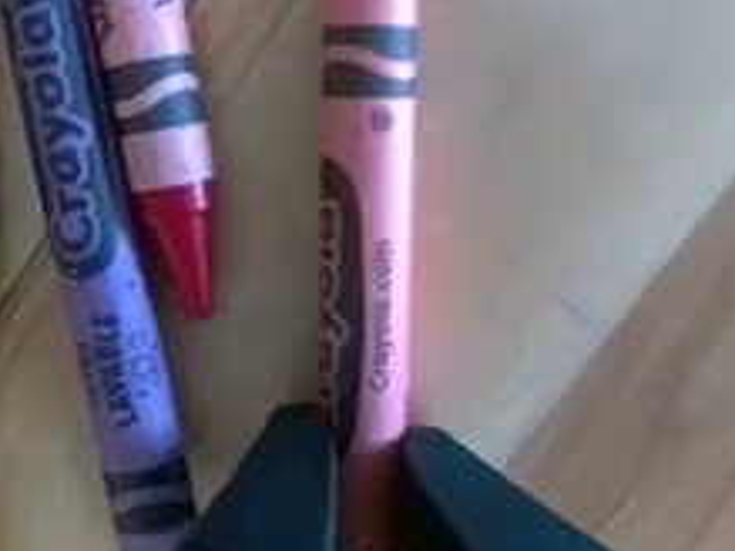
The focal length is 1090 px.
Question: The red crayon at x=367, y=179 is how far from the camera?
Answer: About 8.8 centimeters

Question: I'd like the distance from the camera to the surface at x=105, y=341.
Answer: About 9.0 centimeters

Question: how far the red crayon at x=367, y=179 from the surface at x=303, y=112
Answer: About 0.9 centimeters

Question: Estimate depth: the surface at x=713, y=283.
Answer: About 9.7 centimeters

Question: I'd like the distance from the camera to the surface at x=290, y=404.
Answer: About 10.1 centimeters

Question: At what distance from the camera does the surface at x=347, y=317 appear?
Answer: About 9.1 centimeters

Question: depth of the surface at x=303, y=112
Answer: About 9.3 centimeters

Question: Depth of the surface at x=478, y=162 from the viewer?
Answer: About 9.4 centimeters

